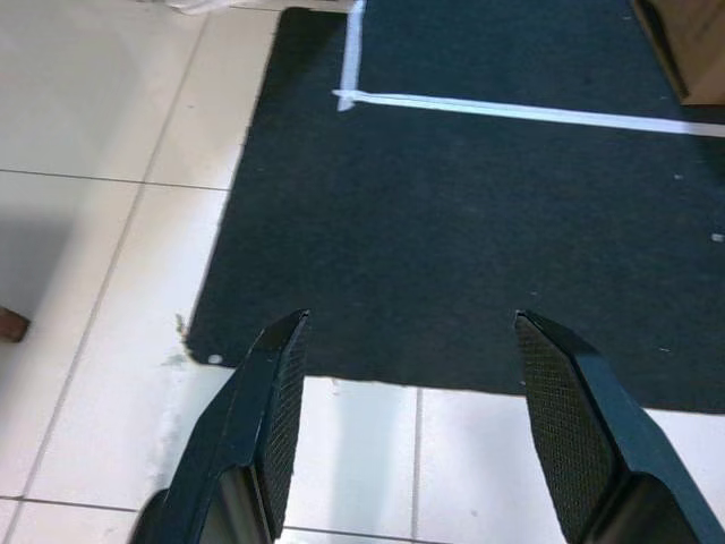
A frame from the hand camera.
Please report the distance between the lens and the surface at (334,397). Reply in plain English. About 27.4 in.
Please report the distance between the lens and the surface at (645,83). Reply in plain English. About 39.7 in.
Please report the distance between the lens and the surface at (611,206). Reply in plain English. About 34.0 in.
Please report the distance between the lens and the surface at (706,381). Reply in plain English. About 28.2 in.
